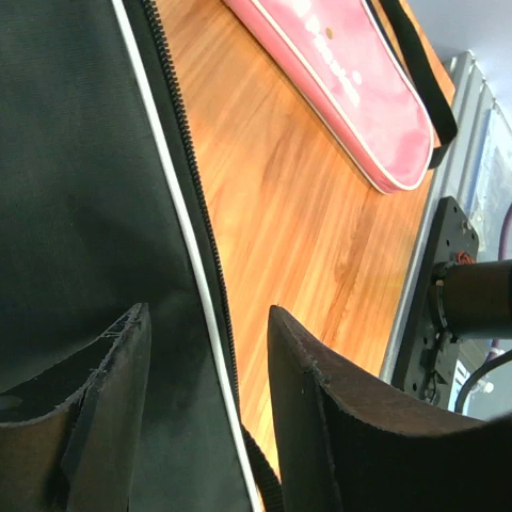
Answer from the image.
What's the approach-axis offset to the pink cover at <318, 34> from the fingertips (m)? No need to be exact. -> 0.24 meters.
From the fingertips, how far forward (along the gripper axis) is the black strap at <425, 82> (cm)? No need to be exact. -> 31 centimeters.
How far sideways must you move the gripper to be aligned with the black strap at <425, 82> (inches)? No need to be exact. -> Right by 8 inches.
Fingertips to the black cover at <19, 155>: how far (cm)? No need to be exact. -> 7 centimeters.
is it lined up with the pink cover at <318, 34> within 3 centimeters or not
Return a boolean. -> False
